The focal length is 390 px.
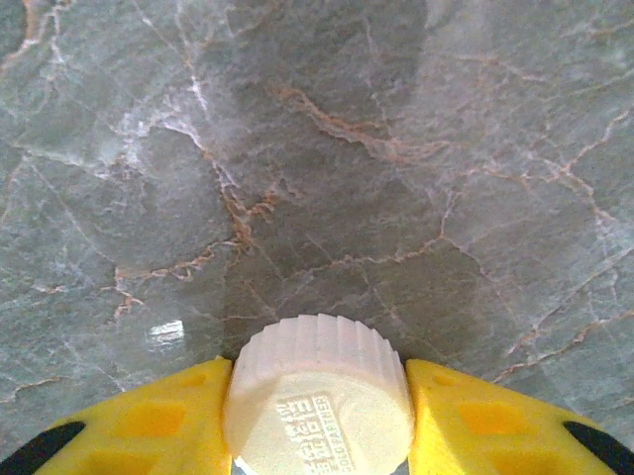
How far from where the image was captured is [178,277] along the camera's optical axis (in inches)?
3.23

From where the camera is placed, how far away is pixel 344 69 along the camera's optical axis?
6.4 cm

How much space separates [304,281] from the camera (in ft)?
0.269

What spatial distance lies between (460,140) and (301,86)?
3.0 cm

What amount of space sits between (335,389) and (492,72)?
0.210ft

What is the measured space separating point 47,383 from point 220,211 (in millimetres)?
67

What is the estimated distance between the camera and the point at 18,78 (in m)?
0.066

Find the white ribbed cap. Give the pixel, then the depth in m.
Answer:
(319, 397), 0.076 m

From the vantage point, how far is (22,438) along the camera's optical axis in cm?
10.5

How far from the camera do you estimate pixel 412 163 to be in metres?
0.071

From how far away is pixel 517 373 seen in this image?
0.301 feet

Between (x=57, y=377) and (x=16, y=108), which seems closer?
(x=16, y=108)

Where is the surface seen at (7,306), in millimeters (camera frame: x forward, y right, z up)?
(86, -70, -16)

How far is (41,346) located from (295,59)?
0.287 ft

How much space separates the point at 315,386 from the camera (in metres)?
0.075

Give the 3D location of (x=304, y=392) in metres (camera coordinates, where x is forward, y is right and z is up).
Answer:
(0.076, -0.003, -0.031)

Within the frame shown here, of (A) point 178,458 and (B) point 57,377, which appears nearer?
(A) point 178,458
